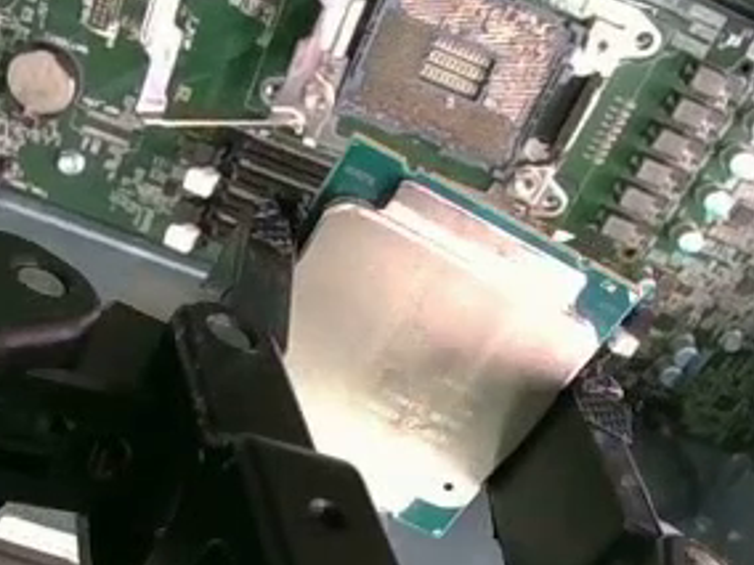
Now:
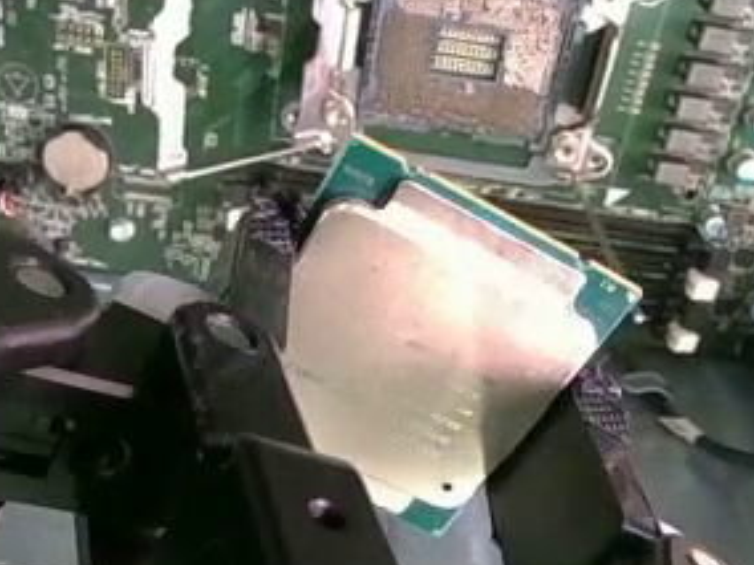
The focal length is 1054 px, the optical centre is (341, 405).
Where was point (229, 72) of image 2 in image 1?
[219, 31]
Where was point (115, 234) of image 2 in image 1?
[63, 166]
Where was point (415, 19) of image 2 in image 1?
[414, 24]
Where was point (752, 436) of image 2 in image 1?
hidden
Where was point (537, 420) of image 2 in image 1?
moved
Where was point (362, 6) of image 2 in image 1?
out of view
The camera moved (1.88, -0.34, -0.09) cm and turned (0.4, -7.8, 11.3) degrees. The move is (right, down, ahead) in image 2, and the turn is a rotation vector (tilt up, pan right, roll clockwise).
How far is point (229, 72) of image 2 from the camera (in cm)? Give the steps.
In image 1: (219, 31)
Lens distortion: small
Corrected for the turn = (219, 31) rotated by (-0.4, 7.8, -11.3) degrees = (293, 60)
Disparity in x = 293 - 229 = 64 px
Pixels from centre = 293 - 341 = -48 px
Depth = (focal length * move right - pixels from centre * move ahead) / disparity = (1054 * 1.88 - (-48) * (-0.09)) / 64 = (1981.52 - 4.32) / 64 = 1977.2 / 64 = 30.9 cm
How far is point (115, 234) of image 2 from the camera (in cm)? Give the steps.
In image 1: (63, 166)
Lens distortion: small
Corrected for the turn = (63, 166) rotated by (-0.4, 7.8, -11.3) degrees = (172, 224)
Disparity in x = 172 - 115 = 57 px
Pixels from centre = 172 - 341 = -169 px
Depth = (focal length * move right - pixels from centre * move ahead) / disparity = (1054 * 1.88 - (-169) * (-0.09)) / 57 = (1981.52 - 15.21) / 57 = 1966.31 / 57 = 34.5 cm
